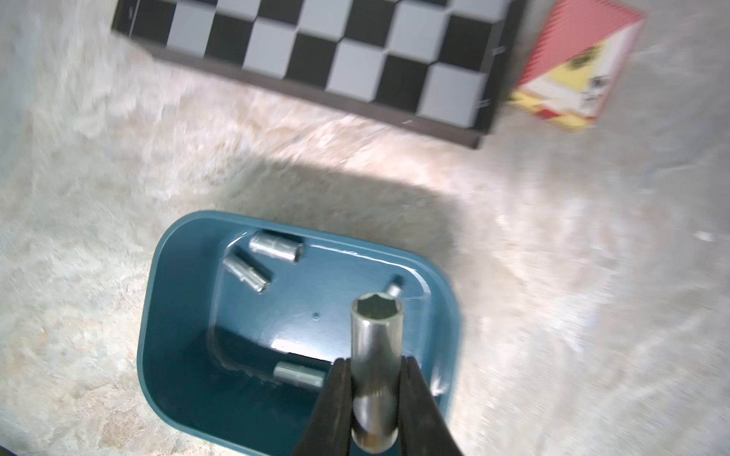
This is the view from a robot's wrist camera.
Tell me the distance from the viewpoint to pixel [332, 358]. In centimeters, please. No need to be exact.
About 25cm.

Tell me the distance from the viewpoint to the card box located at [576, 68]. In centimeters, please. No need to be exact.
About 21cm.

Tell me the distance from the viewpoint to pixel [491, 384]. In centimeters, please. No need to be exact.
About 24cm.

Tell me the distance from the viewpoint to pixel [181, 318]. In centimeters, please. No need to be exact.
About 23cm.

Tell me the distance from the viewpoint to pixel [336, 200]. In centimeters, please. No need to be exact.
About 25cm.

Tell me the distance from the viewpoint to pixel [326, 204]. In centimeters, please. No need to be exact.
About 25cm.

